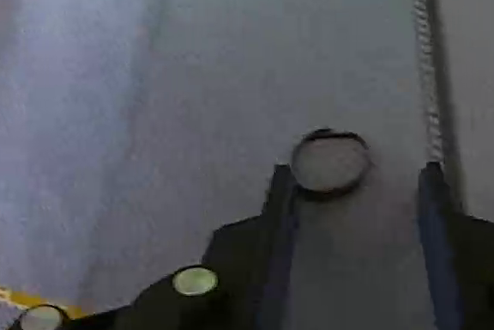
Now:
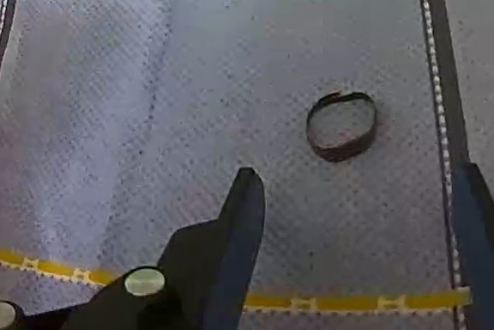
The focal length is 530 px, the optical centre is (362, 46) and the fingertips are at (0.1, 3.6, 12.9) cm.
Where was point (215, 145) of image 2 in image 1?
[197, 178]
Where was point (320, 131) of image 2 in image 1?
[307, 170]
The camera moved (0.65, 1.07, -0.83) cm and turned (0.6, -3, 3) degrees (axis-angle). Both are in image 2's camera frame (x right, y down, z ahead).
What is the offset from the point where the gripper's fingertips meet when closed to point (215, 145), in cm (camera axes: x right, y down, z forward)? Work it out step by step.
Match in image 1: (197, 178)
Lens distortion: too large to triangulate
Depth by eye: about 14.1 cm
Right of the camera: about -4.1 cm
Down from the camera: about 2.7 cm
Offset = (right, down, depth) - fingertips = (-4.1, 2.7, 14.1) - (0.1, 3.6, 12.9) = (-4.2, -0.9, 1.2) cm
Between the fingers? maybe
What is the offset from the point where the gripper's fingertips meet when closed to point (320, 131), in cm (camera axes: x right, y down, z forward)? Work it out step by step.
Match in image 1: (307, 170)
Lens distortion: small
Without the rotation = (307, 170) rotated by (-0.6, 3, -3) degrees = (341, 177)
Shift in y = 177 - 131 = 46 px
Pixels from centre = 177 - 46 = 131 px
Depth = (focal length * move down - pixels from centre * move ahead) / shift = (530 * 1.07 - 131 * (-0.83)) / 46 = (567.1 - (-108.73)) / 46 = 675.83 / 46 = 14.7 cm
Right of the camera = (x - centre x) * depth / focal length = (320 - 362) * 14.7 / 530 = -1.2 cm
Down from the camera = (y - centre y) * depth / focal length = (131 - 46) * 14.7 / 530 = 2.4 cm
Offset = (right, down, depth) - fingertips = (-1.2, 2.4, 14.7) - (0.1, 3.6, 12.9) = (-1.3, -1.2, 1.8) cm
Between the fingers? no
